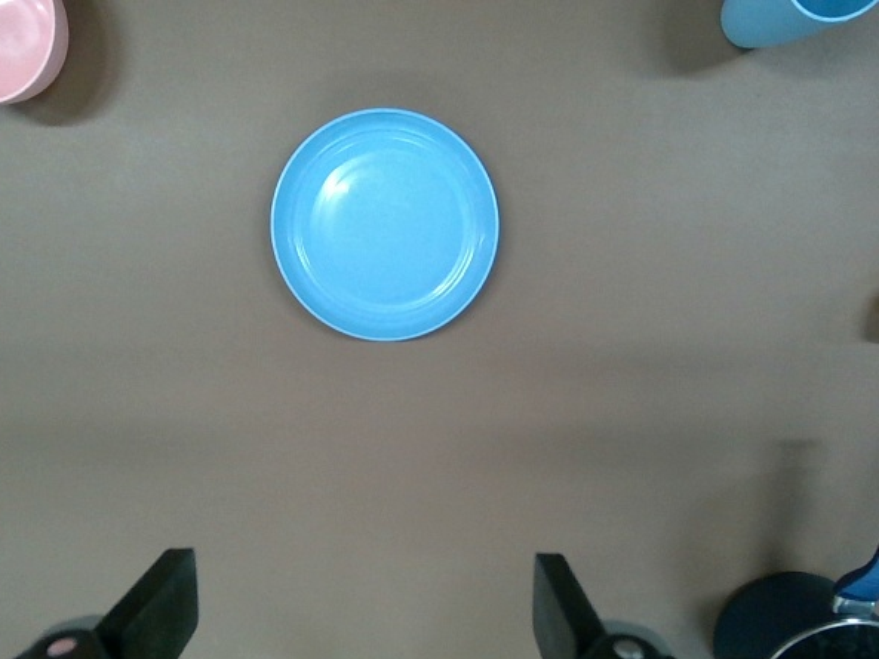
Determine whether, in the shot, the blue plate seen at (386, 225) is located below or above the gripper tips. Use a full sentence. In the shot, the blue plate seen at (386, 225) is above the gripper tips.
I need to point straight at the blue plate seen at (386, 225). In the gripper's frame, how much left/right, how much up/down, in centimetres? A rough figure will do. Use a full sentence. To line the gripper up with the blue plate seen at (386, 225) in its own frame, it should move 1 cm to the left and 14 cm up.
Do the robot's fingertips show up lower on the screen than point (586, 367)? Yes.
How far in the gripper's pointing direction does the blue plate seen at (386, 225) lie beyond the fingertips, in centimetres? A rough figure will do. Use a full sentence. In the pointing direction, the distance still to close between the jaws and the blue plate is 37 cm.
